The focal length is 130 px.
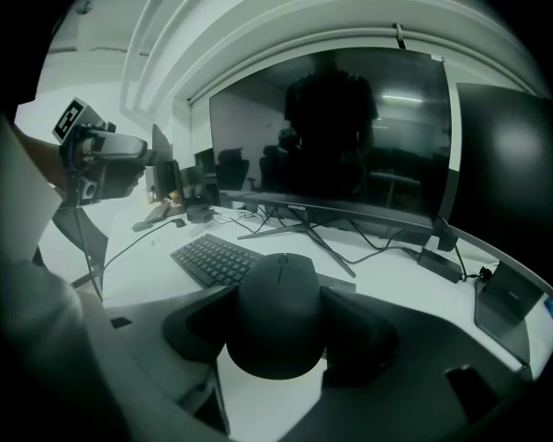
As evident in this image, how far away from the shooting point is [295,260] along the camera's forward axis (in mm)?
124

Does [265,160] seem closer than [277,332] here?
No

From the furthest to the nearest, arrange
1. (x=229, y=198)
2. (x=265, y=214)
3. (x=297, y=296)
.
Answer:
(x=265, y=214), (x=229, y=198), (x=297, y=296)

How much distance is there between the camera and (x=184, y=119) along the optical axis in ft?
3.37

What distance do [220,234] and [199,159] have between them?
1.28m

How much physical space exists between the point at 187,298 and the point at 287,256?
0.303ft

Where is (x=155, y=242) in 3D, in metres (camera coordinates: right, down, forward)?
(-0.434, 0.075, 0.377)

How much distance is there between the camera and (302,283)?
10.3 cm

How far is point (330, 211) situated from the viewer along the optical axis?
0.29 m

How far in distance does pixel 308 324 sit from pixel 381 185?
26.5 cm

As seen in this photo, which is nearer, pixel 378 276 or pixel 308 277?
pixel 308 277

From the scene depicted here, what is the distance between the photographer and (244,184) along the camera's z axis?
1.256 ft

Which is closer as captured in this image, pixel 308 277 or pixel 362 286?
pixel 308 277

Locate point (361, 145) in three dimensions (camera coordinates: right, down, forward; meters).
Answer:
(0.159, -0.142, 0.204)

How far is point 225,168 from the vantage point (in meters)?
0.40

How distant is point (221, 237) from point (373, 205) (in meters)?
0.42

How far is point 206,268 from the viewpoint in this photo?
0.846 feet

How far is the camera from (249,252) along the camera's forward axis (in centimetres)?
30.5

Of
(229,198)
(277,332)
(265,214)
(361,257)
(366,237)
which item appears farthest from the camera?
(265,214)

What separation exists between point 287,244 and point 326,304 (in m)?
0.27

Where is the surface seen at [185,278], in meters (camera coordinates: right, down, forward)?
(-0.196, 0.122, 0.240)

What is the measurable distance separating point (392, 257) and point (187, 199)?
1.09m

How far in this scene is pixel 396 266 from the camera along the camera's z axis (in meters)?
0.24
